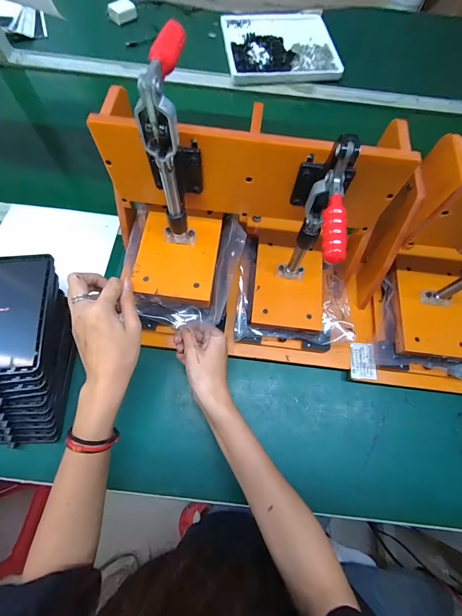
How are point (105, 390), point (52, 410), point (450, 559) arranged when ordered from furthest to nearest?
point (450, 559) > point (52, 410) > point (105, 390)

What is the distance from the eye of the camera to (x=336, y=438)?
42.2 cm

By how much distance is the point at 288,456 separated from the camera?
1.346 ft

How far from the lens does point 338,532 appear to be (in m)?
0.947

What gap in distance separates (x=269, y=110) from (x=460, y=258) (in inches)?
23.54

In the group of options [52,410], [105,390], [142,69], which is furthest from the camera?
[142,69]

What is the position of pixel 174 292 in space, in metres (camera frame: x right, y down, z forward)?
(-0.070, -0.019, 0.360)

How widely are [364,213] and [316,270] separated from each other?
10.6 cm

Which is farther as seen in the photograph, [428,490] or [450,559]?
[450,559]

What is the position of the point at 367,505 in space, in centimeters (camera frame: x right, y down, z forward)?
(18.6, 26.9, 39.3)

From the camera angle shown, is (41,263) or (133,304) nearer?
(133,304)

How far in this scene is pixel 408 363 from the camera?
0.422m

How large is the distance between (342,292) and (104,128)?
0.370 meters

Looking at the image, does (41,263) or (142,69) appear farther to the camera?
(142,69)

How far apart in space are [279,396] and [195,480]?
164 mm

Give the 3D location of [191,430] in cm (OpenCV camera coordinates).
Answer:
(-5.7, 17.7, 41.9)

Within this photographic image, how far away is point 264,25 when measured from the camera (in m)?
0.763

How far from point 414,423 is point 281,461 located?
205mm

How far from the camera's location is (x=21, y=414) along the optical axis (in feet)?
1.259

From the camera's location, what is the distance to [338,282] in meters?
0.448

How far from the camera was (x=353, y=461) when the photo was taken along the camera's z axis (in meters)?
0.412

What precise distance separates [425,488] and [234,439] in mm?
291

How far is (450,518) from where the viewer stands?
38.2cm
